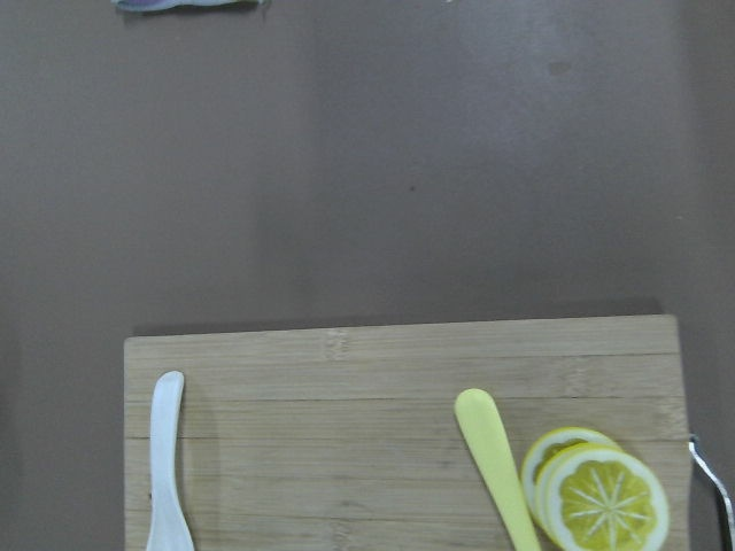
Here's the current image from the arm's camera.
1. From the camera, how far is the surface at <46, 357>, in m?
About 0.378 meters.
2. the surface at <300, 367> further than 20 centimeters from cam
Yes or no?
Yes.
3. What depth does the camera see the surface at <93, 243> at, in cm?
About 37.7 centimeters.
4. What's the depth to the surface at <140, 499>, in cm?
About 33.4 centimeters.
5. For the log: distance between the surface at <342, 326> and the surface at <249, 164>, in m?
About 0.126 meters.
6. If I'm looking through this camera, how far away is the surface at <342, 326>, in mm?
About 333 millimeters.
